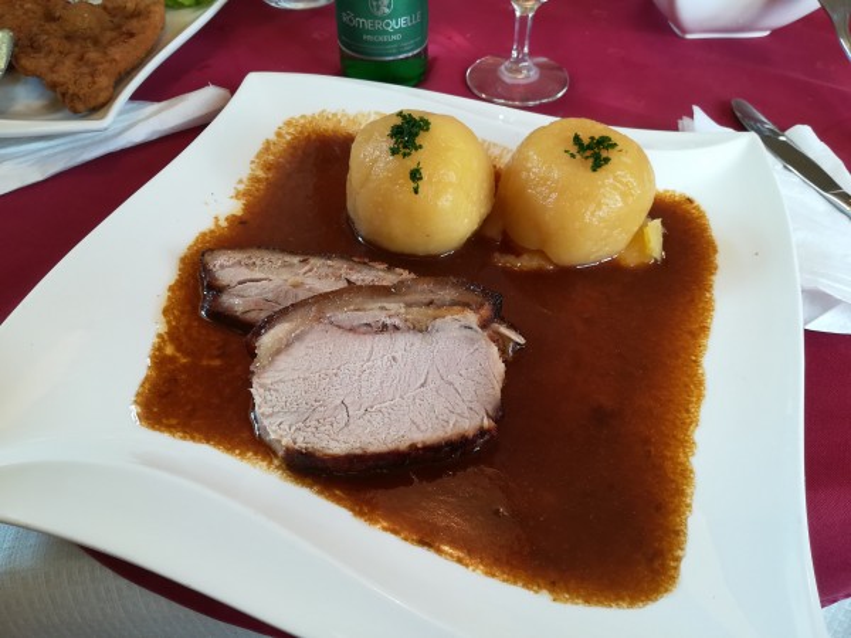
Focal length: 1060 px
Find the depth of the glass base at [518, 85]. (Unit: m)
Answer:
0.623 m.
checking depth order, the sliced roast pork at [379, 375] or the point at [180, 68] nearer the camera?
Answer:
The sliced roast pork at [379, 375].
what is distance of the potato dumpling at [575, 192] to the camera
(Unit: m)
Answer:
0.478 m.
